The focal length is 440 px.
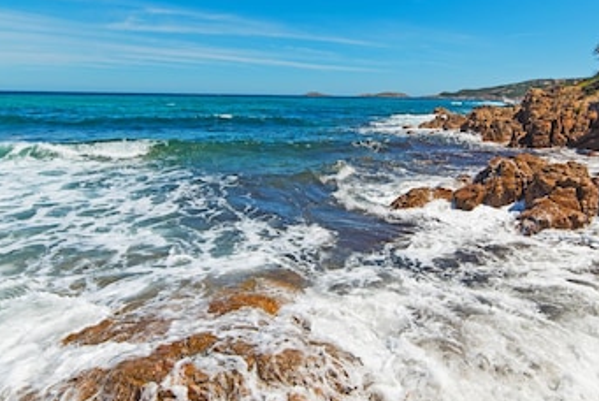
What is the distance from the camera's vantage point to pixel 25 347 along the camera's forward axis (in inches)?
280

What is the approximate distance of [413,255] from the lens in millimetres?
10813

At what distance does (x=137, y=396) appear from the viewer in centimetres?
549

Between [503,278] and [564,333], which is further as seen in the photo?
[503,278]

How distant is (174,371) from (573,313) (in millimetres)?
6710

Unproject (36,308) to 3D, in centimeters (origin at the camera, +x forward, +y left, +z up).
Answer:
(844, 470, -194)

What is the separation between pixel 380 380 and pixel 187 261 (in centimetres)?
609

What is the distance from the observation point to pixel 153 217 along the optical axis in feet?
47.7

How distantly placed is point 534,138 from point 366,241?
27.0m

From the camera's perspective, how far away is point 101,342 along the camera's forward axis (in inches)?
273

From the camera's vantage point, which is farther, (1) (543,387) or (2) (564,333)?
(2) (564,333)

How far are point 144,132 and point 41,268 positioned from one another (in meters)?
31.7

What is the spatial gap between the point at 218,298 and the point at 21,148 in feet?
79.3

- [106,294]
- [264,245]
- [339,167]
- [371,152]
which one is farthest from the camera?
[371,152]

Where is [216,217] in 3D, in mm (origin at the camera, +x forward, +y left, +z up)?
(14513, 2595, -530)

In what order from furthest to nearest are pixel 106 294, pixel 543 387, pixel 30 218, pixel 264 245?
pixel 30 218, pixel 264 245, pixel 106 294, pixel 543 387

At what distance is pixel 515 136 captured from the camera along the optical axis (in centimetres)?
3490

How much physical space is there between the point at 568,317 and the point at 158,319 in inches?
278

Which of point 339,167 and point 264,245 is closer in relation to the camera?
point 264,245

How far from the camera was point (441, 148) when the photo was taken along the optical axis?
105ft

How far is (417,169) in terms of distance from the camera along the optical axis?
23.0 metres

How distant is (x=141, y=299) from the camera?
27.9 feet

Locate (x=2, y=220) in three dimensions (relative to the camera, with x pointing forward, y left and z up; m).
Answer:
(14.08, 8.83, -0.59)
